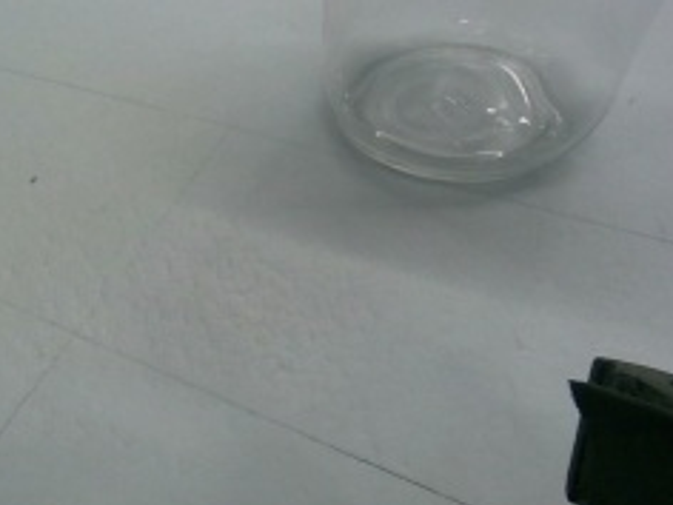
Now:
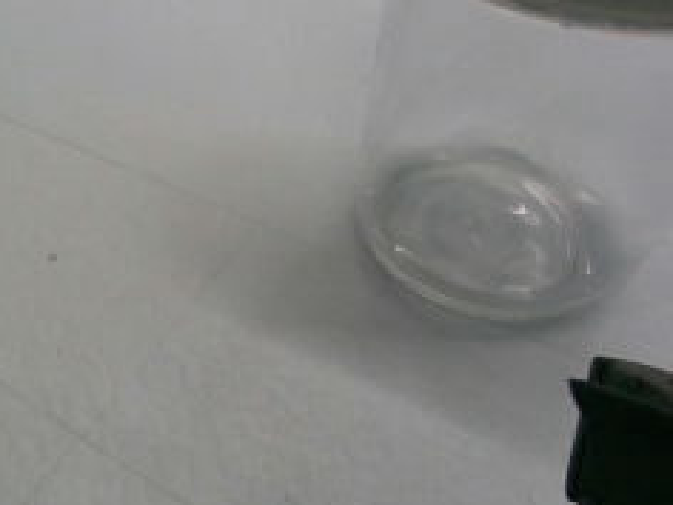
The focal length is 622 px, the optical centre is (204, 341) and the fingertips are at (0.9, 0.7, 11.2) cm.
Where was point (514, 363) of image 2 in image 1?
[493, 222]
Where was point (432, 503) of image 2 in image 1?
[422, 354]
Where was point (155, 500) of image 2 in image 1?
[153, 380]
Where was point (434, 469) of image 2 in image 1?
[422, 324]
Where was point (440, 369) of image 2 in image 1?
[421, 235]
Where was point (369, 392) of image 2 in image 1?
[353, 263]
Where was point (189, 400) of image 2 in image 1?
[178, 289]
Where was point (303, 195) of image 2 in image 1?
[274, 97]
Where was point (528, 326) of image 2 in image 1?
[504, 189]
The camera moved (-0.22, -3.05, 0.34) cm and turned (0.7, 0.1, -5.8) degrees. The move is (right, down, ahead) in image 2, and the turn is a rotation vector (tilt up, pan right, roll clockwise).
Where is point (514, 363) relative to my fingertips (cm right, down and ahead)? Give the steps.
Same point in image 1: (493, 222)
Lens distortion: small
Without the rotation = (493, 222) rotated by (-0.7, -0.1, 5.8) degrees = (501, 260)
Parallax in y = 260 - 363 = -103 px
Pixels from centre = 260 - 341 = -81 px
Depth = (focal length × move down - pixels from centre × move ahead) / parallax = (622 × (-3.05) - (-81) × 0.34) / (-103) = (-1897.1 - (-27.54)) / (-103) = -1869.56 / (-103) = 18.2 cm
Right of the camera = (x - centre x) × depth / focal length = (514 - 204) × 18.2 / 622 = 9.1 cm
Down from the camera = (y - centre y) × depth / focal length = (363 - 341) × 18.2 / 622 = 0.6 cm
From the fingertips = (right, down, depth) - fingertips = (9.1, 0.6, 18.2) - (0.9, 0.7, 11.2) = (8.2, -0.1, 7.0) cm
Between the fingers? no
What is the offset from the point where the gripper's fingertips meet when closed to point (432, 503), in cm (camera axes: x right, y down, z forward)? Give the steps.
Same point in image 1: (422, 354)
Lens distortion: small
Without the rotation = (422, 354) rotated by (-0.7, -0.1, 5.8) degrees = (418, 383)
Parallax in y = 383 - 503 = -120 px
Pixels from centre = 383 - 341 = 42 px
Depth = (focal length × move down - pixels from centre × move ahead) / parallax = (622 × (-3.05) - 42 × 0.34) / (-120) = (-1897.1 - 14.28) / (-120) = -1911.38 / (-120) = 15.9 cm
Right of the camera = (x - centre x) × depth / focal length = (432 - 204) × 15.9 / 622 = 5.8 cm
Down from the camera = (y - centre y) × depth / focal length = (503 - 341) × 15.9 / 622 = 4.1 cm
From the fingertips = (right, down, depth) - fingertips = (5.8, 4.1, 15.9) - (0.9, 0.7, 11.2) = (4.9, 3.4, 4.7) cm
Between the fingers? no
